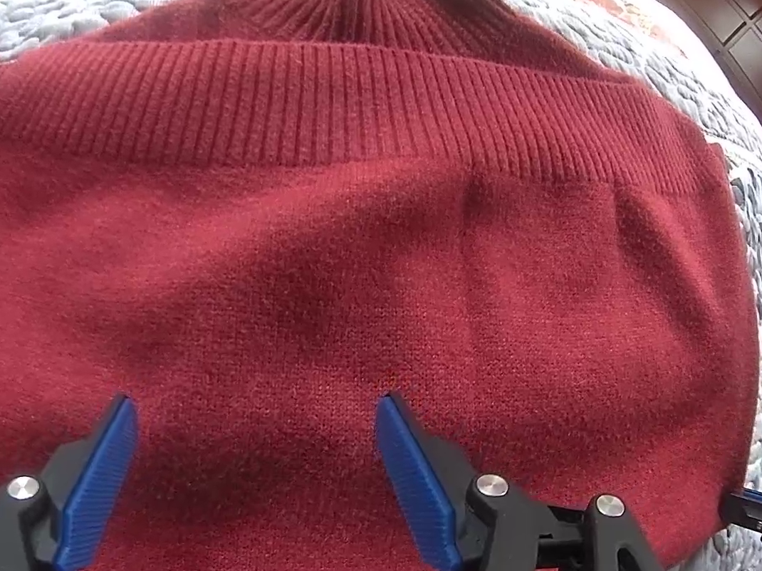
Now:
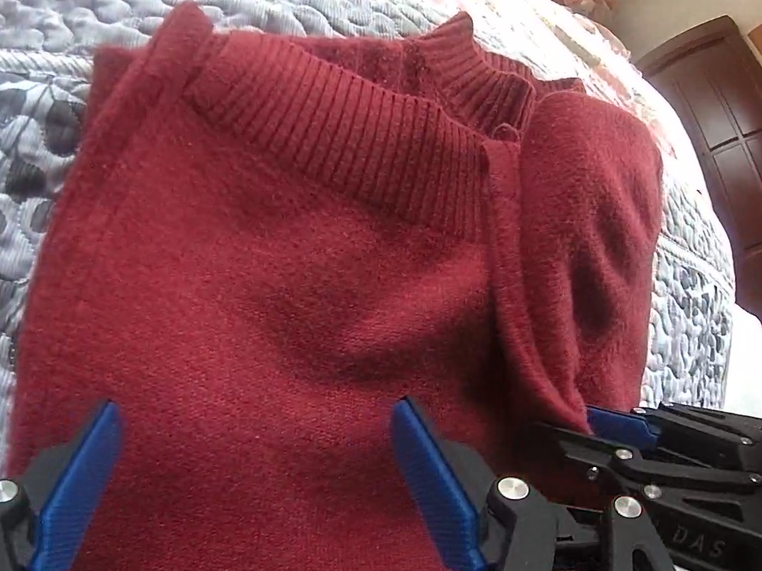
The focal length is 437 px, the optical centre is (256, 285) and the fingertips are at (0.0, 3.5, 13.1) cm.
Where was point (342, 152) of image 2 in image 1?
[112, 120]
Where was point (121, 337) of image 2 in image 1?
out of view
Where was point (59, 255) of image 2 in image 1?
out of view
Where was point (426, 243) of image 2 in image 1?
[221, 183]
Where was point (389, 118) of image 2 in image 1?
[170, 69]
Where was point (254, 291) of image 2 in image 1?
[25, 277]
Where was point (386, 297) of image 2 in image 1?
[161, 250]
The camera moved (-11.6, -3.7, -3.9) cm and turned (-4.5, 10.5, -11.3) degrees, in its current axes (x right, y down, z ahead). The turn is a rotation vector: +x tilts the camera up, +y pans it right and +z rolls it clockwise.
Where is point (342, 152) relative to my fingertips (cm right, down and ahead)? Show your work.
Match in image 1: (112, 120)
Lens distortion: large, but it has little effect on this depth
Corrected for the turn = (112, 120) rotated by (4.5, -10.5, 11.3) degrees = (54, 28)
Disparity in x = 54 - 342 = -288 px
Pixels from centre = 54 - 256 = -202 px
Depth = (focal length · move right - pixels from centre · move ahead) / disparity = (437 · (-11.6) - (-202) · (-3.9)) / (-288) = (-5069.2 - 787.8) / (-288) = -5857 / (-288) = 20.3 cm
Right of the camera ≈ 4.1 cm
Down from the camera ≈ -6.5 cm
From the fingertips = (right, down, depth) - fingertips = (4.1, -6.5, 20.3) - (0.0, 3.5, 13.1) = (4.1, -10.0, 7.2) cm
Between the fingers? no
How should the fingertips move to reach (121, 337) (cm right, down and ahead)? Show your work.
Match in image 1: out of view, so can't triangulate
Depth by eye ≈ 14.8 cm
Right of the camera ≈ -4.8 cm
Down from the camera ≈ 1.8 cm
From the fingertips = (right, down, depth) - fingertips = (-4.8, 1.8, 14.8) - (0.0, 3.5, 13.1) = (-4.8, -1.7, 1.7) cm
Between the fingers? no
